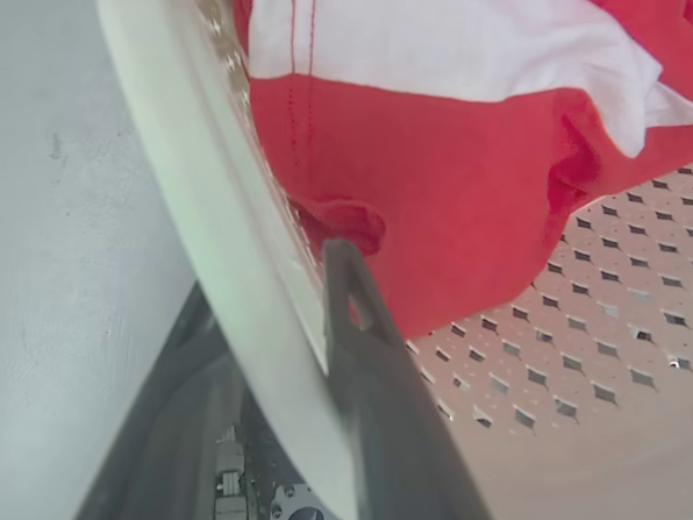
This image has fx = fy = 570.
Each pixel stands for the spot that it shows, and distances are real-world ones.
Query: What's the spatial distance between pixel (31, 249) and pixel (15, 429)? Round it.
Result: 13cm
Query: What's the spatial distance between pixel (18, 143) and pixel (71, 346)? Round it.
Result: 16cm
Query: What's the spatial distance between pixel (62, 242) and pixel (76, 38)? Round it.
Result: 16cm
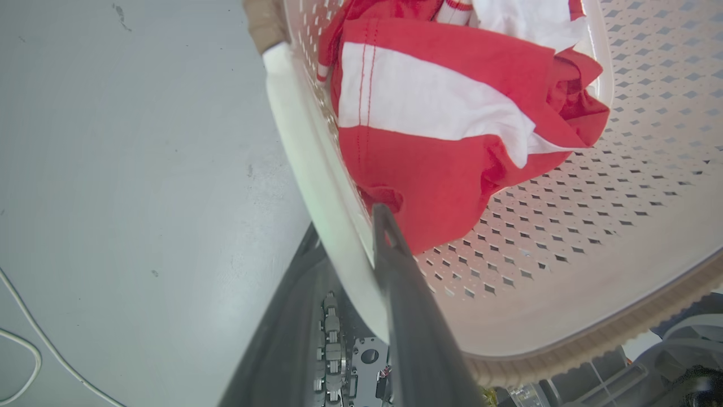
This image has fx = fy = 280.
Query: What's the spatial distance between pixel (232, 189) and pixel (235, 129)? Round it.
Result: 10cm
Query: What's the spatial distance between pixel (242, 73) and pixel (559, 137)? Round it.
Result: 42cm
Query: What's the spatial distance between pixel (369, 145) and pixel (213, 232)? Round it.
Result: 40cm
